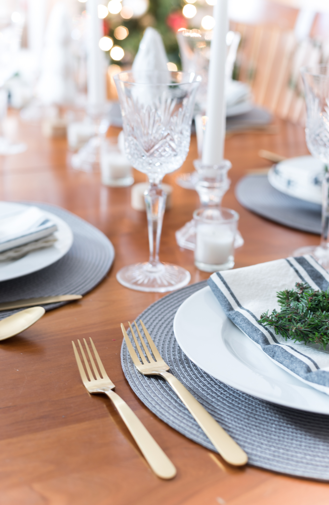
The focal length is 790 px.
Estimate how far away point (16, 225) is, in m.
0.817
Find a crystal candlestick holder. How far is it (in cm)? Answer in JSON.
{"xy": [207, 195], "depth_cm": 86.3}
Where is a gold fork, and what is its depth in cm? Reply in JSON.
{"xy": [123, 411], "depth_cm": 57.4}
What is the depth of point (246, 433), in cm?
56.2
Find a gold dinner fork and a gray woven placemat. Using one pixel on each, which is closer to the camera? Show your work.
Gold dinner fork: at (184, 395), depth ≈ 58.3 cm
Gray woven placemat: at (277, 204), depth ≈ 99.9 cm
Comparison: 58.3 < 99.9
Answer: gold dinner fork
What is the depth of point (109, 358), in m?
0.649
